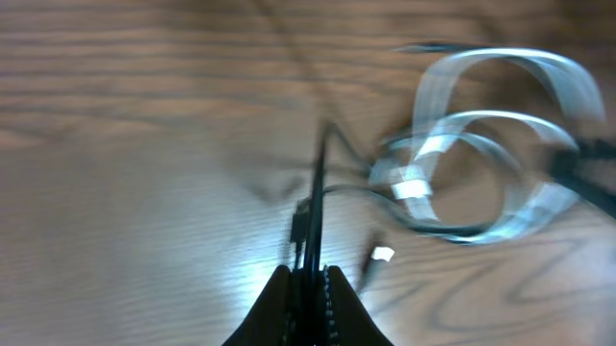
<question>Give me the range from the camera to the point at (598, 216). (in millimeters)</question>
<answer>Approximately 335 mm.</answer>
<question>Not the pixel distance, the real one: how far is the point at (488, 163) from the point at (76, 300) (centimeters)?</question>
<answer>Approximately 36.8 cm.</answer>
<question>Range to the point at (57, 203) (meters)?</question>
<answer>Approximately 0.223 m.</answer>
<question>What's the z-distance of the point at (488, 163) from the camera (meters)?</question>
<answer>Approximately 0.293 m.</answer>
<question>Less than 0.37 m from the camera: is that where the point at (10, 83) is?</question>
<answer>Yes.</answer>
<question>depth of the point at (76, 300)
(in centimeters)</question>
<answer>Approximately 23.8 cm.</answer>
